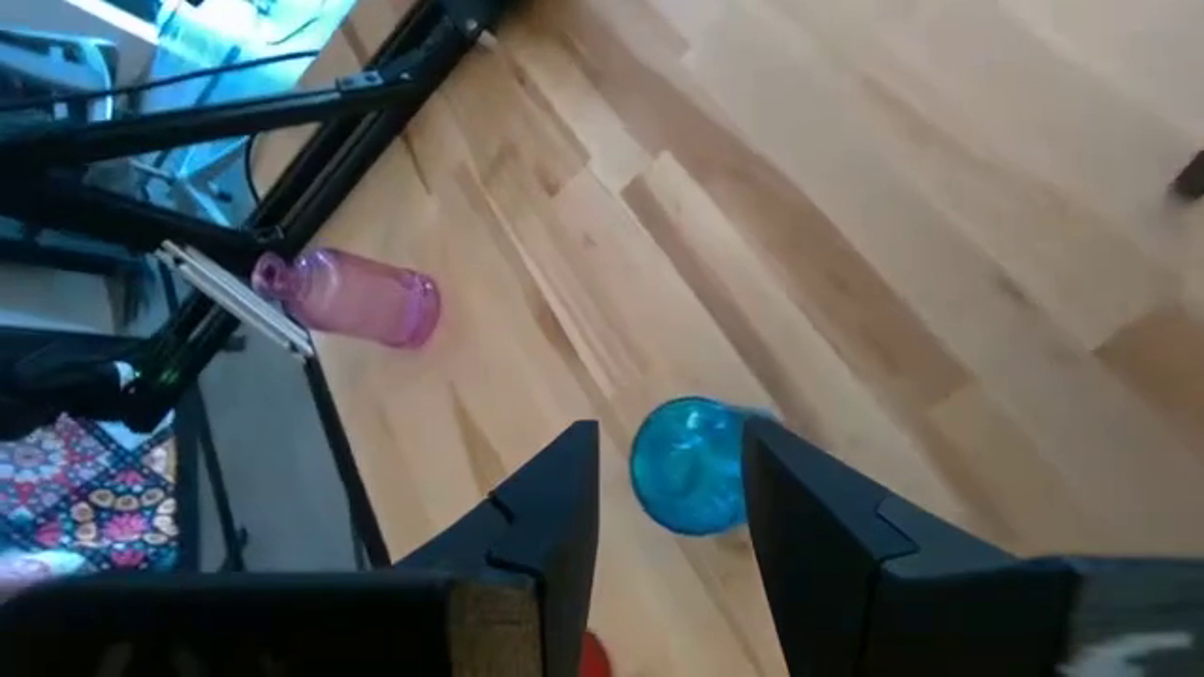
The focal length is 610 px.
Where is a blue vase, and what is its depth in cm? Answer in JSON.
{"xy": [687, 442], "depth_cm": 27.2}
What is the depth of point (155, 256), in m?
0.533
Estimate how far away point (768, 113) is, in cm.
37.8
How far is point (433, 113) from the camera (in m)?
0.542
